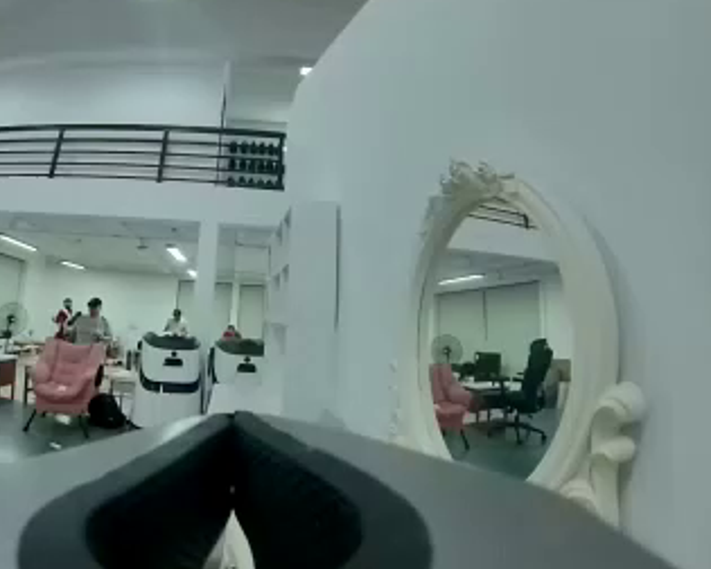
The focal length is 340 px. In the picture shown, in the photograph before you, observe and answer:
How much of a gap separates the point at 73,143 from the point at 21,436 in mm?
3823

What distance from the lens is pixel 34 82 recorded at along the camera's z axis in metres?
3.177

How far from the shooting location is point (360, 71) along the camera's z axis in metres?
1.467

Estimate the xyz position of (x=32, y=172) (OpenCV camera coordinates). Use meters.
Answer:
(-4.224, -1.492, 3.022)

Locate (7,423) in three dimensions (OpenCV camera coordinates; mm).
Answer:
(-3152, 1502, 2041)

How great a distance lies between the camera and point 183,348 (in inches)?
107.86

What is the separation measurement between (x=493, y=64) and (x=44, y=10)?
573.2 centimetres

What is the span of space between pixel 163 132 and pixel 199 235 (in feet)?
5.540

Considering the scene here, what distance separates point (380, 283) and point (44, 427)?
3.498 m

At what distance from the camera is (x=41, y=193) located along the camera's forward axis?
304.2 cm

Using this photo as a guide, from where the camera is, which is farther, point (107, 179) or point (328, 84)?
point (107, 179)

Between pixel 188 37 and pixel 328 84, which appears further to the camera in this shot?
pixel 188 37

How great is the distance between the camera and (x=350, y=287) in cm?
157.0

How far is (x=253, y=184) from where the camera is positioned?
13.607 feet

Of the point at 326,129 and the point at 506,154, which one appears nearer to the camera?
the point at 506,154

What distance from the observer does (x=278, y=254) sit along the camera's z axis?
2133mm

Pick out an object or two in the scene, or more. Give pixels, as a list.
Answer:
- mirror (518, 333)

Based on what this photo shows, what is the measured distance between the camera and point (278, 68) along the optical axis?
476.4 centimetres
